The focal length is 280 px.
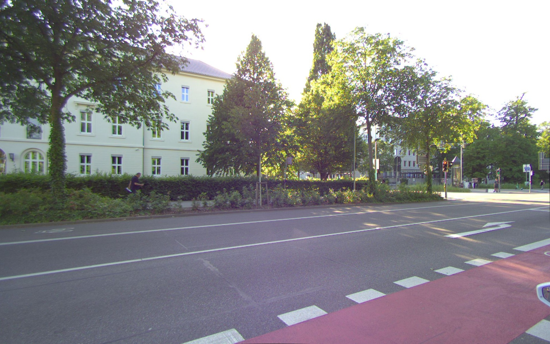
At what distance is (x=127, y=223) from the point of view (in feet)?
30.2

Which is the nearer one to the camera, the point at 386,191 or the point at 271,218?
the point at 271,218

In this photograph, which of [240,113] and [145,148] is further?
[145,148]

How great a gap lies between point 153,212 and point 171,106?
23436 mm

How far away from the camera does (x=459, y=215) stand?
10.9m

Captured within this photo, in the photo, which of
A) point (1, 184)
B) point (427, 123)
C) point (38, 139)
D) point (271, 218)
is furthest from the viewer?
point (38, 139)

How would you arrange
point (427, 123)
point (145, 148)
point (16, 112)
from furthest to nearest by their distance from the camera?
point (145, 148)
point (427, 123)
point (16, 112)

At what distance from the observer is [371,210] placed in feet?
41.9

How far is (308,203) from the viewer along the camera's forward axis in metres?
15.8

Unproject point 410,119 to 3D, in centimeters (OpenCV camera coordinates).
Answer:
(1024, -399, 2162)

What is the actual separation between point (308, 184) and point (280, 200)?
8.76 m

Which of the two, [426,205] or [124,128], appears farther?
[124,128]

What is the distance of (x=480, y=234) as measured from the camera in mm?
7345

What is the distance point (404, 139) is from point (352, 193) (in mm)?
6786

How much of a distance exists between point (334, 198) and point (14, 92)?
15.8 m

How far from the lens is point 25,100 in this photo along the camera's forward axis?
38.6 feet

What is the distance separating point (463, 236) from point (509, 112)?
60.1 meters

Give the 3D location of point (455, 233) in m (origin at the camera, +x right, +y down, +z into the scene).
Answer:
(4.69, 1.50, 7.40)

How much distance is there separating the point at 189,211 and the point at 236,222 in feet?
11.8

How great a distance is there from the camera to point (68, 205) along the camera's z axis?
10442 millimetres

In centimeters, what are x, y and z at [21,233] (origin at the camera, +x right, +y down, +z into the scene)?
(-684, 152, 753)

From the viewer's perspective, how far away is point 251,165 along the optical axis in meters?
25.5

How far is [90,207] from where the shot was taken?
10.6 m
